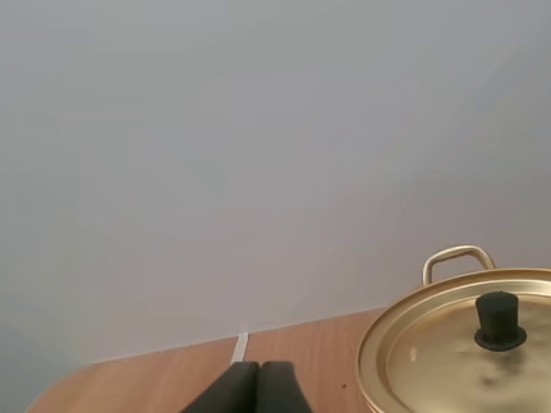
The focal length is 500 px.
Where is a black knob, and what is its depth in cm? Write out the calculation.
Pixel: (499, 334)
Endpoints: (500, 292), (500, 350)
Size in the image = 350 - 292 = 58 px
Real size ~ 3.2 cm
Distance from the camera = focal length * real size / size in the image = 500 * 3.2 / 58 = 27.6 cm
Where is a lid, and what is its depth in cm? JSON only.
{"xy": [491, 362], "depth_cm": 26.7}
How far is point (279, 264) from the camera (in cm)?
49.6
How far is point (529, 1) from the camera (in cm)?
39.3
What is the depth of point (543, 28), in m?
0.401
